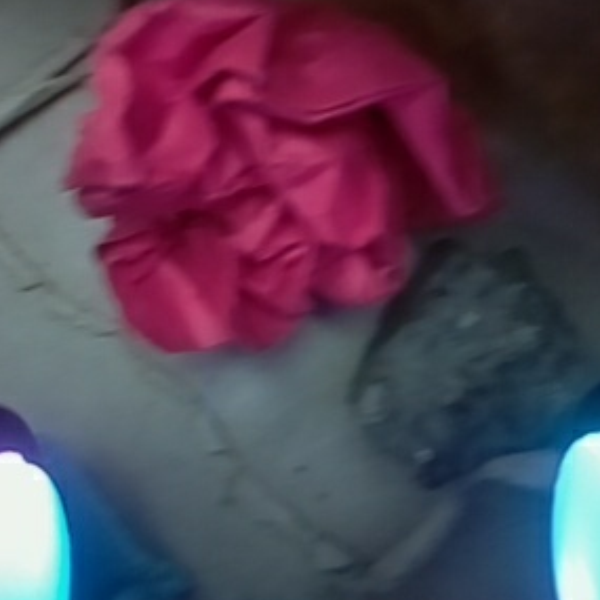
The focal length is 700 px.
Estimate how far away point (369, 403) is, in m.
0.100
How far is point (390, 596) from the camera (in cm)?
12.1
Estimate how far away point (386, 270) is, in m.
0.096
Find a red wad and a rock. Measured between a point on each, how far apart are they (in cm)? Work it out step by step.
Red wad: at (268, 163), depth ≈ 8.8 cm
Rock: at (468, 361), depth ≈ 10.4 cm
Gap in the image plane ≈ 4.1 cm
Depth gap = 10.4 - 8.8 = 1.6 cm
Total distance = √(gap in the image plane² + depth gap²) = √(4.1² + 1.6²) = 4.4 cm
